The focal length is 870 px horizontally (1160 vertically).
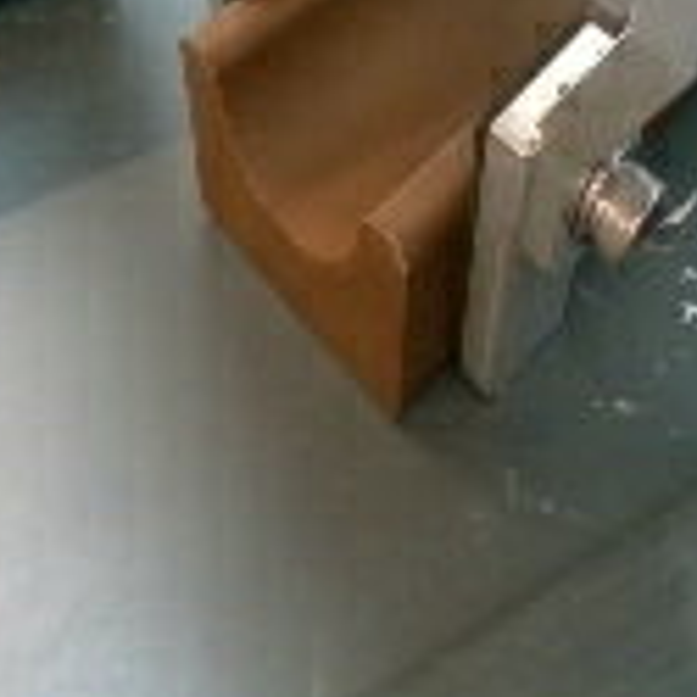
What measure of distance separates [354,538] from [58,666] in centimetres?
4.3

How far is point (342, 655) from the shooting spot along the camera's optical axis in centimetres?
11.7

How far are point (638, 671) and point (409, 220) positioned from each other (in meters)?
0.050

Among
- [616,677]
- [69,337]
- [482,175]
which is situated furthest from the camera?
[69,337]

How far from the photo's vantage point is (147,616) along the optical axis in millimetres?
119

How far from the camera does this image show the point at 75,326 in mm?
142

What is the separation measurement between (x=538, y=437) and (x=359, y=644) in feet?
0.122

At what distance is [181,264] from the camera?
0.485 ft

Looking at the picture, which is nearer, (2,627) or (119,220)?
(2,627)

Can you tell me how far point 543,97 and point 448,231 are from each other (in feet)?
0.060

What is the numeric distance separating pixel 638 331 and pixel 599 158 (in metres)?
0.046

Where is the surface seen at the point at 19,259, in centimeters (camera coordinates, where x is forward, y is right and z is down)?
(14.8, -5.6, -1.1)

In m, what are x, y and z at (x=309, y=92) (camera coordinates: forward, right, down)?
(0.142, -0.006, -0.031)

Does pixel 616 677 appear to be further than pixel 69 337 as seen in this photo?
No

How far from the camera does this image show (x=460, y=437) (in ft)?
0.436

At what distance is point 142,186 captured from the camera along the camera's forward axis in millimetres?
156

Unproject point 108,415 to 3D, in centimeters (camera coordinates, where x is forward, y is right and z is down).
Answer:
(13.4, -3.7, 0.8)

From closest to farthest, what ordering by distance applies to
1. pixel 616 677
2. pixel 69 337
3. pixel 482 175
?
pixel 616 677
pixel 482 175
pixel 69 337

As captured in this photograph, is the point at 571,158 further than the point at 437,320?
No

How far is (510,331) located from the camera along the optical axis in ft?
0.413

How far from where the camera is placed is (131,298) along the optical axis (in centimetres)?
14.5

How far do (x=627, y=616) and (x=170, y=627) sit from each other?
60mm

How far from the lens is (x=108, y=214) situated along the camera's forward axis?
6.03 inches
